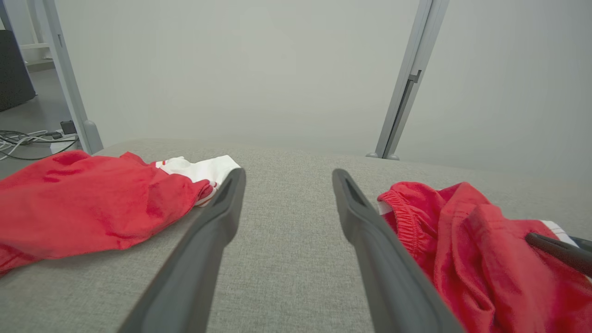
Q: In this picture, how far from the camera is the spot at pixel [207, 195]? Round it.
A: 10 inches.
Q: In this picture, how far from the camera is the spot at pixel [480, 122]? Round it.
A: 26 inches.
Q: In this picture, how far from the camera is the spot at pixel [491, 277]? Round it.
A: 6 inches.
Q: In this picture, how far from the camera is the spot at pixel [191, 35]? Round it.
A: 23 inches.
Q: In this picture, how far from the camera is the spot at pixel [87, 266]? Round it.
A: 7 inches.
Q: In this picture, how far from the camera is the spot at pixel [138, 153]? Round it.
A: 15 inches.
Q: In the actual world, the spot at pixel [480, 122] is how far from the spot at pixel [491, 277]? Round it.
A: 27 inches.
